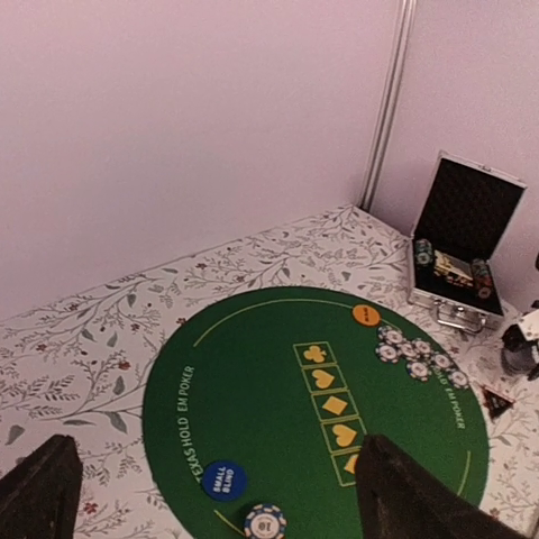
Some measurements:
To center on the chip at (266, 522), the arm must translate right.
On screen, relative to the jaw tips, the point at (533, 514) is lower.
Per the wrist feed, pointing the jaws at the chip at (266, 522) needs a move down.
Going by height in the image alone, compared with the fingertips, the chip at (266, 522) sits lower.
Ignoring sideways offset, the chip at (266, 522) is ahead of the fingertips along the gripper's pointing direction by 11 centimetres.
